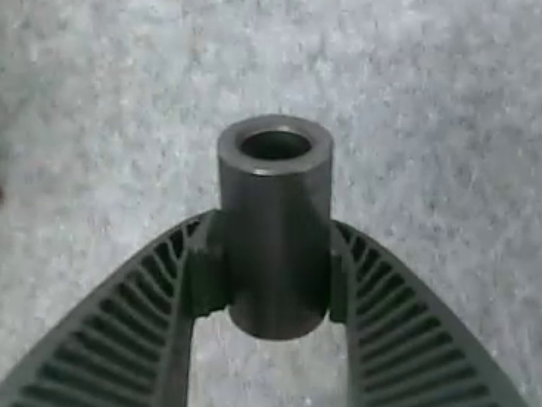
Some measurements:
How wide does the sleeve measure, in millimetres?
For the sleeve, the width is 18 millimetres.

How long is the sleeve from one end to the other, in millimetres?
Physically, the sleeve is about 43 millimetres in length.

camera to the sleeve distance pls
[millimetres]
The image puts the sleeve at a depth of 112 millimetres.

